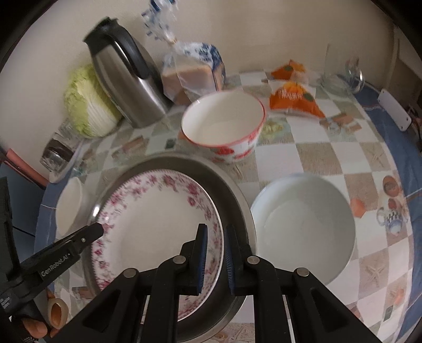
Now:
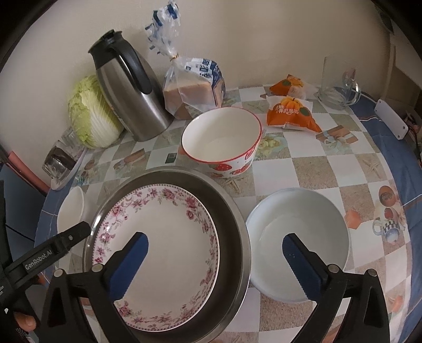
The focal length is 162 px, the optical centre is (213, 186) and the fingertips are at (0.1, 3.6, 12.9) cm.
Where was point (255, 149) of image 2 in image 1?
[258, 132]
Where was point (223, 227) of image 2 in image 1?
[226, 214]
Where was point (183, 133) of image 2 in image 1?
[183, 117]
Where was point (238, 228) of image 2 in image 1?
[242, 214]
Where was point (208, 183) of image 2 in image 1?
[210, 168]
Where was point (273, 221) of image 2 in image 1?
[278, 208]
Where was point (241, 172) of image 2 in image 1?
[243, 157]
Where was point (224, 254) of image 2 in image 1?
[228, 242]
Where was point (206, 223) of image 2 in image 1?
[209, 210]
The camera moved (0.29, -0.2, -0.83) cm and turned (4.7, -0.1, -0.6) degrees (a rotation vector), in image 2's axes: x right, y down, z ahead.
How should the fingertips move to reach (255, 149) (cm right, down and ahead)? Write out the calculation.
Match in image 1: (258, 132)
Lens distortion: small
Without the rotation = (258, 132) rotated by (-4.7, 0.1, 0.6) degrees = (258, 147)
Parallax in x = 258 - 255 = 3 px, too small to triangulate
Depth by eye ~ 19.5 cm
Right of the camera ~ 5.1 cm
Down from the camera ~ -4.6 cm
From the fingertips = (right, down, depth) - fingertips = (5.1, -4.6, 19.5) - (0.1, 3.6, 12.9) = (5.0, -8.2, 6.6) cm
Between the fingers? no
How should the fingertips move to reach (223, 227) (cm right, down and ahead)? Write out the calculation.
Match in image 1: (226, 214)
Lens distortion: small
Without the rotation = (226, 214) rotated by (-4.7, 0.1, 0.6) degrees = (226, 228)
Parallax in x = 226 - 223 = 3 px, too small to triangulate
Depth by eye ~ 15.5 cm
Right of the camera = (x - centre x) * depth / focal length = (223 - 213) * 15.5 / 162 = 1.0 cm
Down from the camera = (y - centre y) * depth / focal length = (227 - 186) * 15.5 / 162 = 3.9 cm
From the fingertips = (right, down, depth) - fingertips = (1.0, 3.9, 15.5) - (0.1, 3.6, 12.9) = (0.9, 0.3, 2.6) cm
Between the fingers? no
